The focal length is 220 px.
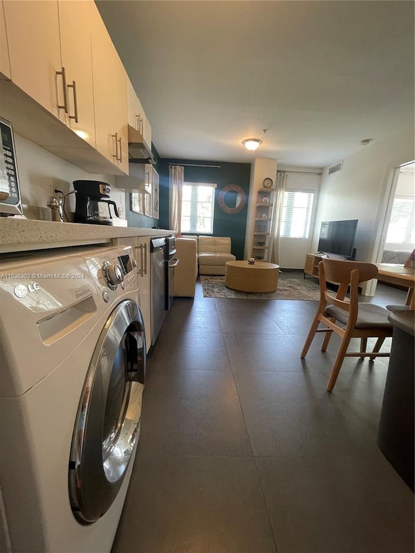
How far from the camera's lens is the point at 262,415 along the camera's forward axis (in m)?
1.21

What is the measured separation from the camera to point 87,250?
63 centimetres

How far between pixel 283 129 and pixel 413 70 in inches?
62.9

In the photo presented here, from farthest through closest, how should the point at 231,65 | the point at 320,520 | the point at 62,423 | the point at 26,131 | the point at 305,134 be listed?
1. the point at 305,134
2. the point at 231,65
3. the point at 26,131
4. the point at 320,520
5. the point at 62,423

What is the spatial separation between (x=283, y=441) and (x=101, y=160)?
201 centimetres

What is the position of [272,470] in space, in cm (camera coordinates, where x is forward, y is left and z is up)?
(94, -28, -84)

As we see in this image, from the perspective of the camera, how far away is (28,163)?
1179mm

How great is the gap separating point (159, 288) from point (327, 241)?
439cm

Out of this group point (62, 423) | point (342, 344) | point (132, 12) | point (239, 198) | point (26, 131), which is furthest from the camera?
point (239, 198)

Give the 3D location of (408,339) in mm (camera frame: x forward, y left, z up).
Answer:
(947, -875, -273)

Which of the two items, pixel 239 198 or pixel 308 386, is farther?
pixel 239 198

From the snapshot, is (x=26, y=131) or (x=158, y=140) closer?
(x=26, y=131)

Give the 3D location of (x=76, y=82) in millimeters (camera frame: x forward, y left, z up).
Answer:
(1084, 650, 964)

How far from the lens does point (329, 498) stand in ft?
2.80

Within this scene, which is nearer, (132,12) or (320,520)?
(320,520)

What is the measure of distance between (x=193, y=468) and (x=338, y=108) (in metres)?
3.91

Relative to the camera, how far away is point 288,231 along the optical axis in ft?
19.0

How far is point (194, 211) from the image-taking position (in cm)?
559

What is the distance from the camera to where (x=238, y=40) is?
1824 mm

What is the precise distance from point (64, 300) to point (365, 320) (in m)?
1.61

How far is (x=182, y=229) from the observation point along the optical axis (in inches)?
223

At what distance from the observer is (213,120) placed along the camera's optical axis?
3.22 m

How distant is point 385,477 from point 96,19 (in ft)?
8.93
